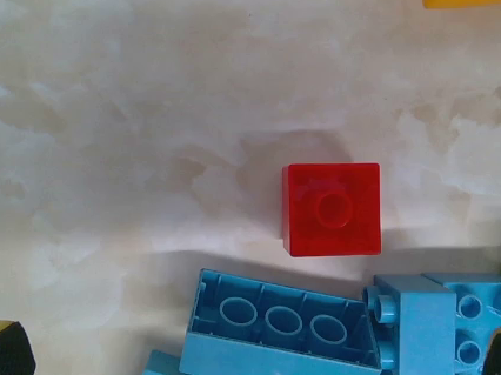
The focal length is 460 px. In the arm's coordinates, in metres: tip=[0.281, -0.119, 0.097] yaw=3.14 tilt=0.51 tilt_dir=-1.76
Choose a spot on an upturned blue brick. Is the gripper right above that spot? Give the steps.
Upturned blue brick: pixel (284, 334)
Spot straight below the gripper: (233, 280)
Error right in the image: about 0.016 m
Error up in the image: about -0.015 m
Image right, in the arm's axes = (cos(yaw), sin(yaw)) = (cos(3.14), sin(3.14)) = (-1.000, 0.002)
Image up, in the arm's axes = (-sin(yaw), cos(yaw)) = (-0.002, -1.000)
Move = error right * image right + error up * image up = 0.016 * (-1.000, 0.002) + (-0.015) * (-0.002, -1.000) = (-0.016, 0.015) m
New position = tip + move = (0.281, -0.119) + (-0.016, 0.015) = (0.265, -0.104) m
Distance to move = sqrt((-0.016)^2 + 0.015^2) = 0.022 m
Lined up (within 0.02 m)? 0.022 >= 0.02, so no
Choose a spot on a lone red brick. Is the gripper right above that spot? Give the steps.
Lone red brick: pixel (331, 208)
Spot straight below the gripper: (233, 280)
Error right in the image: about 0.033 m
Error up in the image: about 0.027 m
Image right, in the arm's axes = (cos(yaw), sin(yaw)) = (cos(3.14), sin(3.14)) = (-1.000, 0.002)
Image up, in the arm's axes = (-sin(yaw), cos(yaw)) = (-0.002, -1.000)
Move = error right * image right + error up * image up = 0.033 * (-1.000, 0.002) + 0.027 * (-0.002, -1.000) = (-0.033, -0.027) m
New position = tip + move = (0.281, -0.119) + (-0.033, -0.027) = (0.248, -0.146) m
Distance to move = sqrt((-0.033)^2 + (-0.027)^2) = 0.043 m
Lined up (within 0.02 m)? 0.043 >= 0.02, so no
